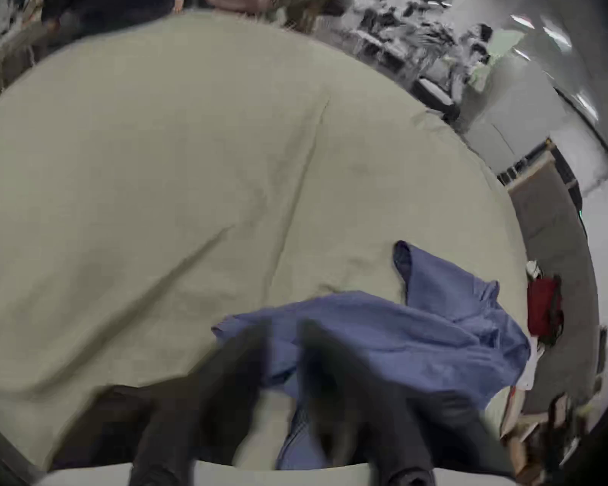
What depth does the camera see the surface at 296,179 at, in mm?

Relative to the camera, the surface at 296,179 sits at a depth of 235 millimeters.

The surface at 217,202 or the surface at 98,289, which one's closer?

Checking the surface at 98,289 against the surface at 217,202, the one with less depth is the surface at 98,289.

Given the surface at 241,266 and the surface at 355,78, return the one closer to the camera.

Checking the surface at 241,266 against the surface at 355,78, the one with less depth is the surface at 241,266.

need distance the surface at 108,173 to the surface at 217,202
In mm, please.

The surface at 108,173 and the surface at 217,202 are 122 millimeters apart.

distance from camera to the surface at 158,191, in mm?

The camera sees the surface at 158,191 at a depth of 166 millimeters.

Find the distance between the surface at 108,173 and the camera. In mm, please.

The image puts the surface at 108,173 at a depth of 147 millimeters.

Distance of the surface at 98,289 relative to the surface at 355,78, in mm?

Between the surface at 355,78 and the surface at 98,289, the distance is 653 millimeters.

Let me check the distance from the surface at 158,191 to the surface at 241,266. In mm, please.

The actual distance between the surface at 158,191 and the surface at 241,266 is close to 105 millimeters.

